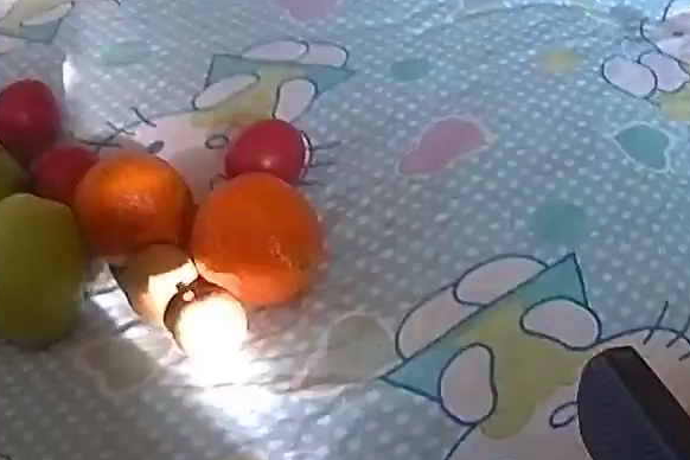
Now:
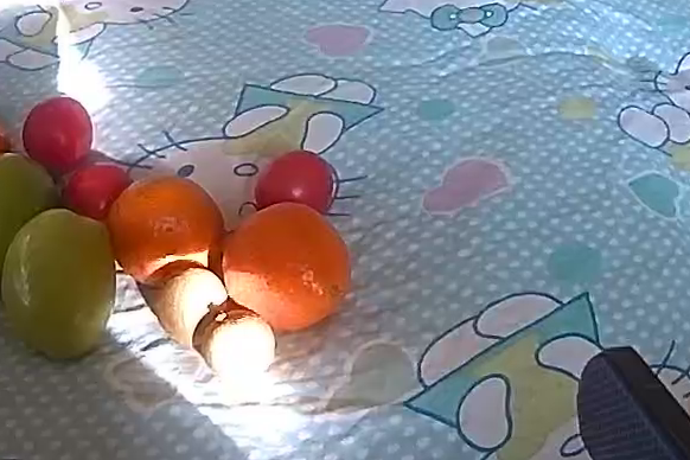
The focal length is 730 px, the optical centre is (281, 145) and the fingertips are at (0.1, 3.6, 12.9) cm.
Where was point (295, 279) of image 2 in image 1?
[264, 252]
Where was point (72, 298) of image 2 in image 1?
[39, 283]
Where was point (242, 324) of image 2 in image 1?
[211, 301]
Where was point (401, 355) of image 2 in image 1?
[377, 326]
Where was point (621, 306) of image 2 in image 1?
[610, 266]
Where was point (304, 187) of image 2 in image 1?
[274, 157]
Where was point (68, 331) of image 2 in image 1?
[36, 318]
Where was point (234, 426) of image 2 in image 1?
[207, 408]
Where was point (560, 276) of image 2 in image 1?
[543, 237]
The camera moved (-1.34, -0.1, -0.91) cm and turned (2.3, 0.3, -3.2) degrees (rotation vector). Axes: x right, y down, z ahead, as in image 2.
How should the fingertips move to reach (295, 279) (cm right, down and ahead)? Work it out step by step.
Same point in image 1: (264, 252)
Lens distortion: small
With the camera's turn undone = (264, 252) rotated by (-2.3, -0.3, 3.2) degrees = (253, 281)
Parallax in x = 253 - 295 = -42 px
Pixels from centre = 253 - 281 = -28 px
Depth = (focal length * move right - pixels from centre * move ahead) / parallax = (730 * (-1.34) - (-28) * (-0.91)) / (-42) = (-978.2 - 25.48) / (-42) = -1003.68 / (-42) = 23.9 cm
Right of the camera = (x - centre x) * depth / focal length = (295 - 281) * 23.9 / 730 = 0.5 cm
Down from the camera = (y - centre y) * depth / focal length = (279 - 145) * 23.9 / 730 = 4.4 cm
Offset = (right, down, depth) - fingertips = (0.5, 4.4, 23.9) - (0.1, 3.6, 12.9) = (0.4, 0.8, 11.0) cm
If I closed now, would that point be between the fingertips? no
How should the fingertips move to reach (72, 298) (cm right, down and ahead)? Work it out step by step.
Same point in image 1: (39, 283)
Lens distortion: too large to triangulate
Estimated depth ~ 23.1 cm
Right of the camera ~ -6.9 cm
Down from the camera ~ 5.1 cm
Offset = (right, down, depth) - fingertips = (-6.9, 5.1, 23.1) - (0.1, 3.6, 12.9) = (-7.0, 1.5, 10.2) cm
If I closed now, would that point be between the fingertips? no
